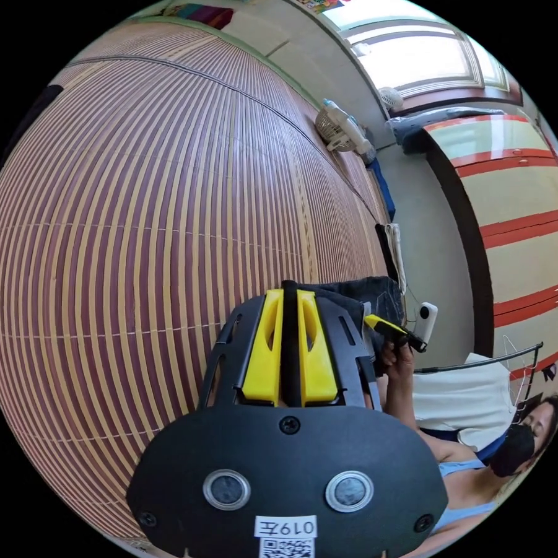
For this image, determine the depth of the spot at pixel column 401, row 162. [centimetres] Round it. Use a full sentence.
The z-distance from the camera to the spot at pixel column 401, row 162 is 168cm.
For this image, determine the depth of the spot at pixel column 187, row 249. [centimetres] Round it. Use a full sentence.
The z-distance from the camera to the spot at pixel column 187, row 249 is 18cm.
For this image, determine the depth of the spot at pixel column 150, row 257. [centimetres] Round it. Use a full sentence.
The z-distance from the camera to the spot at pixel column 150, row 257 is 15cm.
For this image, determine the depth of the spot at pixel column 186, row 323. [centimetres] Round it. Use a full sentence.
The z-distance from the camera to the spot at pixel column 186, row 323 is 16cm.
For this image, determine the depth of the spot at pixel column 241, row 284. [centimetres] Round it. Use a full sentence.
The z-distance from the camera to the spot at pixel column 241, row 284 is 22cm.
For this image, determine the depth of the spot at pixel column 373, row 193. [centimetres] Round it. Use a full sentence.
The z-distance from the camera to the spot at pixel column 373, row 193 is 145cm.
